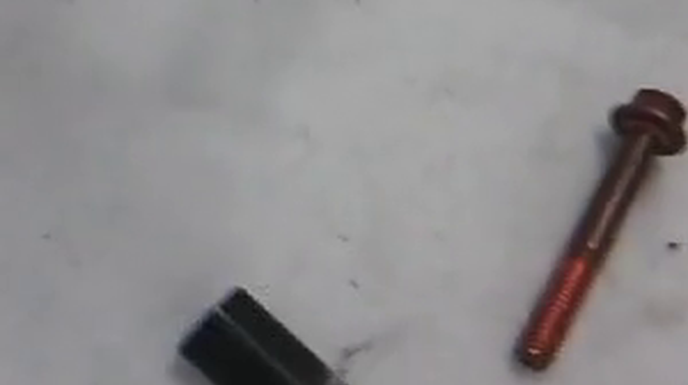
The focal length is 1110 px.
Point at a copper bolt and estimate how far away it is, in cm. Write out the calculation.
Position in the image: (650, 122)
Edges: (521, 336), (670, 94)
Size in the image = √((670 - 521)² + (336 - 94)²) = 284 px
Actual size ≈ 6.8 cm
Distance from the camera = focal length · actual size / size in the image = 1110 · 6.8 / 284 = 26.6 cm
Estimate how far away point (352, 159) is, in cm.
24.9
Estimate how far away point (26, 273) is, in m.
0.22
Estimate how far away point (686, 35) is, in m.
0.29
